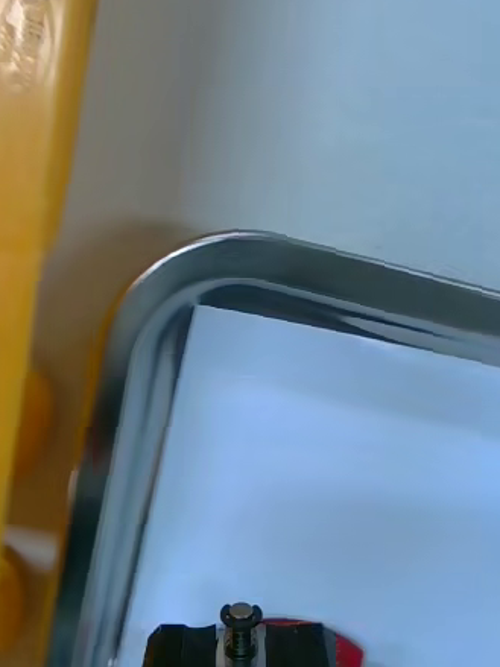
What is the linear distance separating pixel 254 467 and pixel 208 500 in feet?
0.063

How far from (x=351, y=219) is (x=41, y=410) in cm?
11.3

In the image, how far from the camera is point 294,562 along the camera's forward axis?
20.4cm

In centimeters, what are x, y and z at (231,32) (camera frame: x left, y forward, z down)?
(0.5, 16.8, -8.3)

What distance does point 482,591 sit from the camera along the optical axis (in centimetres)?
21.1

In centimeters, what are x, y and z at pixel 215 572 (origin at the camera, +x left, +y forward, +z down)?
(1.2, 20.2, 8.3)

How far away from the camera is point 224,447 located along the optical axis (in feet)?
0.630

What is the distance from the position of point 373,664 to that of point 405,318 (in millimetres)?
139

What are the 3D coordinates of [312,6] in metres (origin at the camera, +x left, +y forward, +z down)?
(-0.017, 0.168, -0.090)

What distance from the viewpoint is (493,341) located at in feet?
0.534

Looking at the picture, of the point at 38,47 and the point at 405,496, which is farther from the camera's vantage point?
the point at 405,496

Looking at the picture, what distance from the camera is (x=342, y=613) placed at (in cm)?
21.0

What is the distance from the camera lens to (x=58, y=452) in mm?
192

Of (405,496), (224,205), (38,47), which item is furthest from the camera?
(405,496)

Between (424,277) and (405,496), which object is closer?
(424,277)

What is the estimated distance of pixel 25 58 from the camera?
0.342 feet

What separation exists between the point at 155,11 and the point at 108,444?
0.390ft

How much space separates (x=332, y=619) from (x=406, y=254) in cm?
13.1

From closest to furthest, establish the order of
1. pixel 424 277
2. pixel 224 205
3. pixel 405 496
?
pixel 424 277 → pixel 224 205 → pixel 405 496

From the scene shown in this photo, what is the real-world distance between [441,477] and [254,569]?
71 mm

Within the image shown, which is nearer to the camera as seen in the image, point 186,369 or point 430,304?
point 430,304

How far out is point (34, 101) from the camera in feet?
0.348

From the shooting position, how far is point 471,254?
0.185 meters
